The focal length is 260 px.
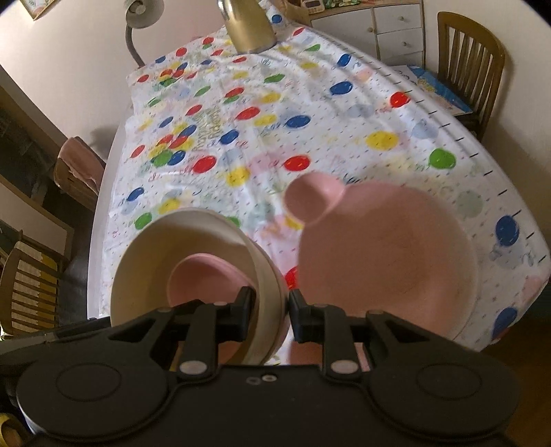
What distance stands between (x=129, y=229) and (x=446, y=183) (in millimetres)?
555

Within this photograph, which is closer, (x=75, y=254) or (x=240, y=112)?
(x=240, y=112)

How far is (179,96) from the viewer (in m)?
0.671

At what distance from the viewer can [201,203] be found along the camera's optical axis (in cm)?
41.7

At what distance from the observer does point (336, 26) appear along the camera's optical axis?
28.71 inches

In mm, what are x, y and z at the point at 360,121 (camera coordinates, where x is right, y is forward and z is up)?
(155, 391, 193)

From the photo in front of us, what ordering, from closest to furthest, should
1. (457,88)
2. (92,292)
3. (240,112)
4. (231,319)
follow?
(231,319) < (92,292) < (240,112) < (457,88)

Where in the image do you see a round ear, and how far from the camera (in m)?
(313, 199), 0.300 m

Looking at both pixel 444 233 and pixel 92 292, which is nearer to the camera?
pixel 444 233

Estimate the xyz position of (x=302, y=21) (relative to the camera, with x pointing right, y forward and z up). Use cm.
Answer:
(12.4, 71.9, 80.9)

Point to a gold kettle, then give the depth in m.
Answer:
(249, 25), 0.588 m

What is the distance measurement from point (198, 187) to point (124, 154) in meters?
0.371

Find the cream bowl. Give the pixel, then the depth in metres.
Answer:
(179, 226), 0.150 metres

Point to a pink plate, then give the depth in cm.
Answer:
(389,261), 25.8 cm

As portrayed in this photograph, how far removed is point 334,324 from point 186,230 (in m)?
0.107

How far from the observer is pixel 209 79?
657mm

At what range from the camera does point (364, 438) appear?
1.35 inches

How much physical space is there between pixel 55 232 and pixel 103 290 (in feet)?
6.707

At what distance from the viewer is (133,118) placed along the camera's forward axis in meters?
0.699

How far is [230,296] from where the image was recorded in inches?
6.21

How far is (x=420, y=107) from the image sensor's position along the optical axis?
1.167 ft
